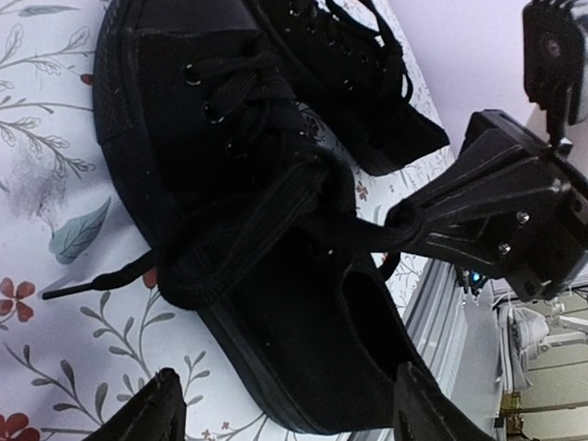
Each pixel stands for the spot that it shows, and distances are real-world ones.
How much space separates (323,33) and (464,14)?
1.892 ft

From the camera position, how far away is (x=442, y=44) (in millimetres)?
621

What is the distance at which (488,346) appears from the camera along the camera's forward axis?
634 millimetres

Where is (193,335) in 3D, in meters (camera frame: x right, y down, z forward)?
(-0.042, 0.049, 0.139)

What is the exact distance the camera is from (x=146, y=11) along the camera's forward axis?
109 mm

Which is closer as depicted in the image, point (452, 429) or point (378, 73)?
point (452, 429)

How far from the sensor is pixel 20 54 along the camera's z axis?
96mm

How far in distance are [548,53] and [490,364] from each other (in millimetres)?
725

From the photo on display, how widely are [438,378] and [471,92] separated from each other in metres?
0.565

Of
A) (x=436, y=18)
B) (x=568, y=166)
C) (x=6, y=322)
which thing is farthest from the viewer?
(x=436, y=18)

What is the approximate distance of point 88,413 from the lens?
0.096m

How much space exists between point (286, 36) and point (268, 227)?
0.452ft

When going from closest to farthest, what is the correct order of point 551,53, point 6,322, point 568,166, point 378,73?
point 6,322 < point 551,53 < point 568,166 < point 378,73

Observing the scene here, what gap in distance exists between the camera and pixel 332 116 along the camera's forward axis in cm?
25.0

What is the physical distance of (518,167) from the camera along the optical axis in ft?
0.446

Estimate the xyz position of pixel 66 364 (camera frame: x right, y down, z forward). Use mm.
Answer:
(-76, 49, 96)

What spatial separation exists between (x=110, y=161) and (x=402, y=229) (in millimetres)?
116

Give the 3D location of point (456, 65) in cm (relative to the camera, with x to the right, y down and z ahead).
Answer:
(33.7, -31.7, 62.8)

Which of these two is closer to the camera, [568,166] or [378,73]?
[568,166]

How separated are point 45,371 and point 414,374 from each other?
11.4 centimetres

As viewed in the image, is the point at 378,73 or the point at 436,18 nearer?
the point at 378,73

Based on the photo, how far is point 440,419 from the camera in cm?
6.5

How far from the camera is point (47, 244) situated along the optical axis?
10.0cm
